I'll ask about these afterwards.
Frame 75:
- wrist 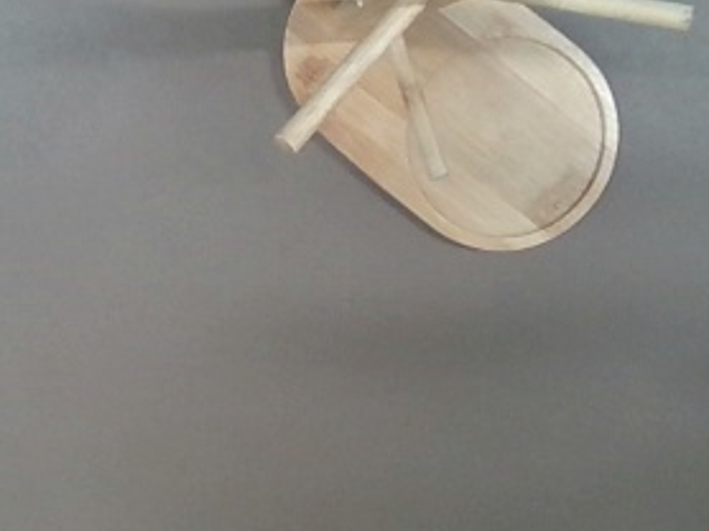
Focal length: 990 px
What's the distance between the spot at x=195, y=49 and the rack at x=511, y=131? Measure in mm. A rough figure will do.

197

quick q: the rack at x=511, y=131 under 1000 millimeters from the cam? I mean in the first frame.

yes

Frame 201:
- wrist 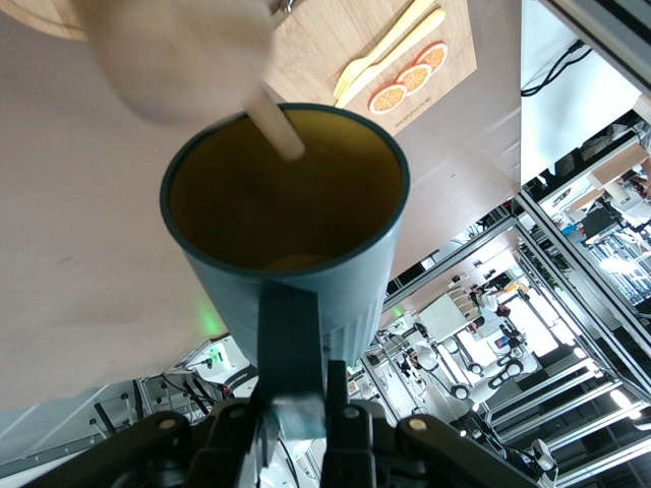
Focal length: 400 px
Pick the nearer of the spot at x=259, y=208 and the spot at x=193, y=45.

spot at x=193, y=45

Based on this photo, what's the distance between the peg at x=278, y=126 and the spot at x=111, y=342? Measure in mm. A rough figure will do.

816

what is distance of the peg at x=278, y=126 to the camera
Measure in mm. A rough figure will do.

143

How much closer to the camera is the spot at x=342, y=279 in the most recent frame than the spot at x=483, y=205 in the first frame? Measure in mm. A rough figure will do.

500

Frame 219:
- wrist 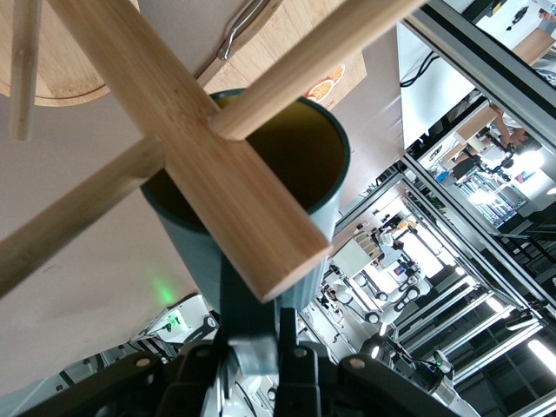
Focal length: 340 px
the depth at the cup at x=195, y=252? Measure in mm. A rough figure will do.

117

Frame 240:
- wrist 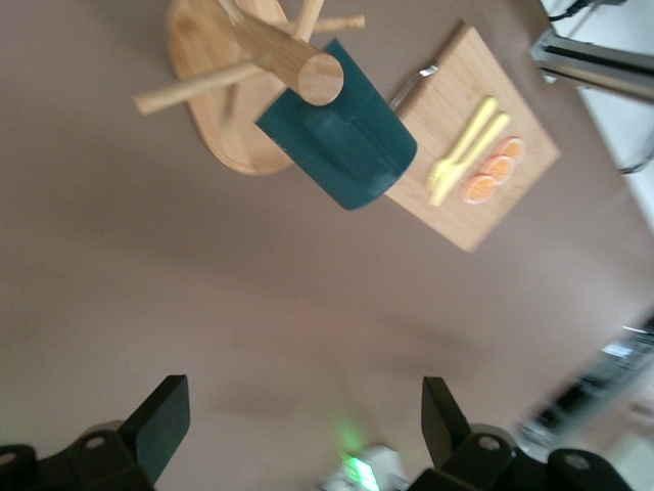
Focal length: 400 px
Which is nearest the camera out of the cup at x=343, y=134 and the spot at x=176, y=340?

cup at x=343, y=134

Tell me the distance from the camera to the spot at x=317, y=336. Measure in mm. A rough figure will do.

758

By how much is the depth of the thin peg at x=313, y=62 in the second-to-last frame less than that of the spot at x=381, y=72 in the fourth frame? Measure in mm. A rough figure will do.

432

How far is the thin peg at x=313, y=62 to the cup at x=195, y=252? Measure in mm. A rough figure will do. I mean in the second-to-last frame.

73

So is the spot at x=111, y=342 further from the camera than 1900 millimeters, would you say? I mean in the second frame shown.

no

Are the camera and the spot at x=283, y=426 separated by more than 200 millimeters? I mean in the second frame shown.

no

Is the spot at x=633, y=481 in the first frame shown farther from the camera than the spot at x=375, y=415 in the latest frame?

no

